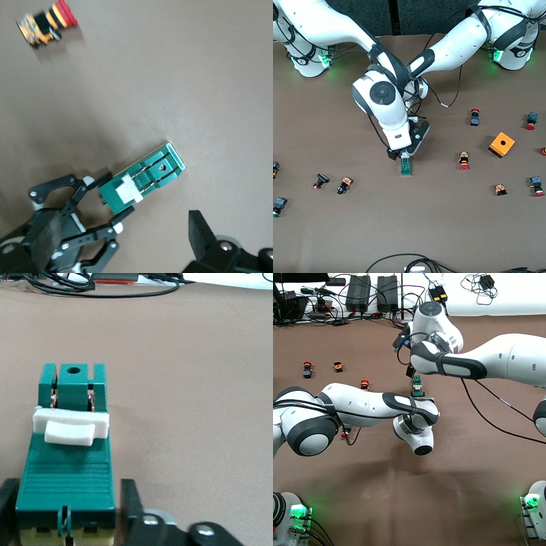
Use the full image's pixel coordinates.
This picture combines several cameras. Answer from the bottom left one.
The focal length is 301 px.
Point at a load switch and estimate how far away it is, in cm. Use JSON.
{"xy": [67, 470], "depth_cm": 14.4}
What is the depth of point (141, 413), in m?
0.234
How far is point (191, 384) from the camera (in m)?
0.271
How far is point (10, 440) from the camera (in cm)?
20.6
